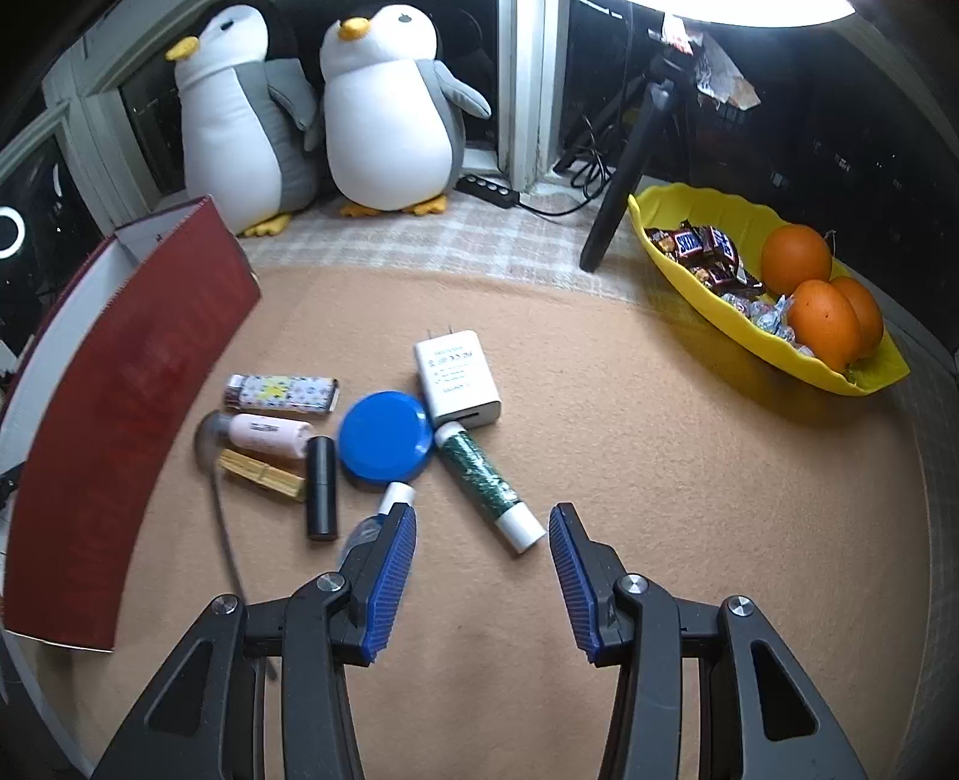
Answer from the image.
Of the green glue stick and the black tripod leg, the more remote from the camera is the black tripod leg.
From where the picture was taken, the black cylinder is about 16.4 centimeters away.
The camera is separated from the blue round lid by 17.6 centimeters.
Given the white-capped bottle near (396, 492) and the patterned lighter, the farther one from the lens is the patterned lighter.
Lengthwise, the white charger comes in at around 5.1 centimeters.
The width of the white charger is 3.5 centimeters.
